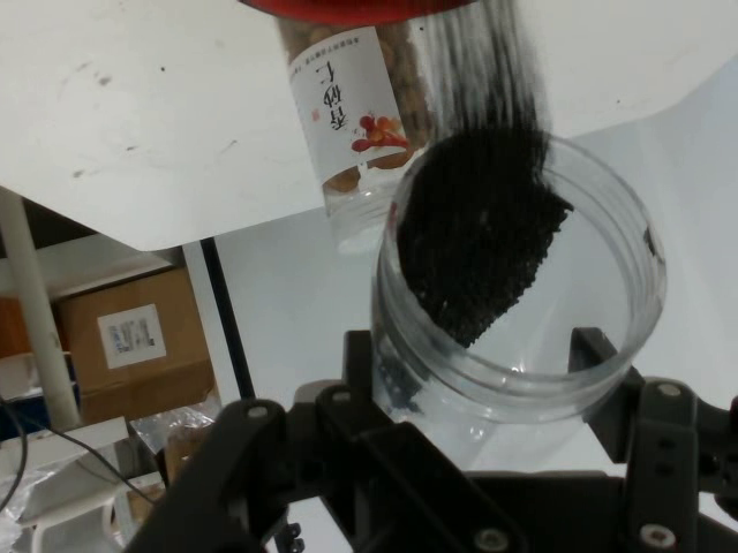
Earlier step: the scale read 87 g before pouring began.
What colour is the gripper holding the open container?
Black

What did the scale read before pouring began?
The scale read 87 g before pouring began.

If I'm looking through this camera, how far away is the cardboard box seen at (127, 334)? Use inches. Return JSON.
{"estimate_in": 50.5}

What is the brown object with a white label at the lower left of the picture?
It is a cardboard box.

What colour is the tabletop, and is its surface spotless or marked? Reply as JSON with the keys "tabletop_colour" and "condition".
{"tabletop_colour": "white", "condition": "marked"}

